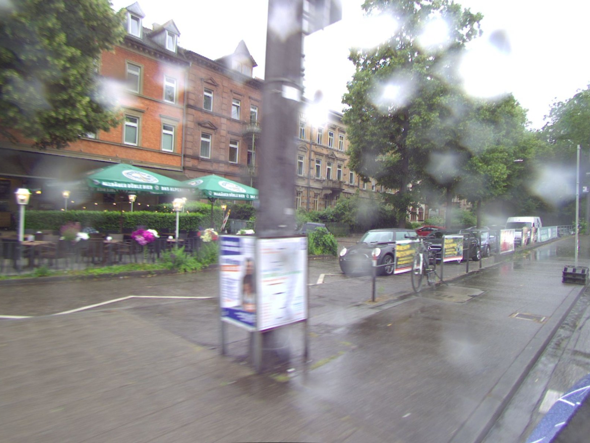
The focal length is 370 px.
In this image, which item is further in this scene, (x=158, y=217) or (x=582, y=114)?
(x=582, y=114)

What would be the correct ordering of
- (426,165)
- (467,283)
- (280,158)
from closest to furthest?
1. (467,283)
2. (426,165)
3. (280,158)

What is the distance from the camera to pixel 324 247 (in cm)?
1753

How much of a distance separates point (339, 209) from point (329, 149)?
1125cm

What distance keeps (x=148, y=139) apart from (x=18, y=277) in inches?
712

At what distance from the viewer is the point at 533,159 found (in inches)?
1681

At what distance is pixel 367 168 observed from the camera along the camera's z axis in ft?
88.6

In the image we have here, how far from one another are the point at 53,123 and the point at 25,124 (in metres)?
0.93

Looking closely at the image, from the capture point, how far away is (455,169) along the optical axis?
23283mm

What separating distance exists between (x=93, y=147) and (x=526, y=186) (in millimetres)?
43855

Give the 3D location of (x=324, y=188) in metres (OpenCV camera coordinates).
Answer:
(3.23, -3.51, 40.79)

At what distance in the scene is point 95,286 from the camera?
27.4ft

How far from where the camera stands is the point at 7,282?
8.51 m

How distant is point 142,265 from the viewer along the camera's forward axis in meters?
10.7

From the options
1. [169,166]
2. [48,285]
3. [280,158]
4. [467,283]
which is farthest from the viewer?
[280,158]

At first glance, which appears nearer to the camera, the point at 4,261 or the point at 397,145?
the point at 4,261

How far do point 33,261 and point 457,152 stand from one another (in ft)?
75.2

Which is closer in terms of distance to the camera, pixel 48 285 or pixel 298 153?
pixel 48 285

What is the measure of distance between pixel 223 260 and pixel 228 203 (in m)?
23.2

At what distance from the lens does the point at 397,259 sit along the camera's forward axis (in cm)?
678

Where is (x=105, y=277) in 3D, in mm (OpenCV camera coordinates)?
(-5205, 1469, 9798)

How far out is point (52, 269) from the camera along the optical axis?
30.6 feet

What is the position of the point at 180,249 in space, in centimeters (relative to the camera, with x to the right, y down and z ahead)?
(-358, 83, 1128)
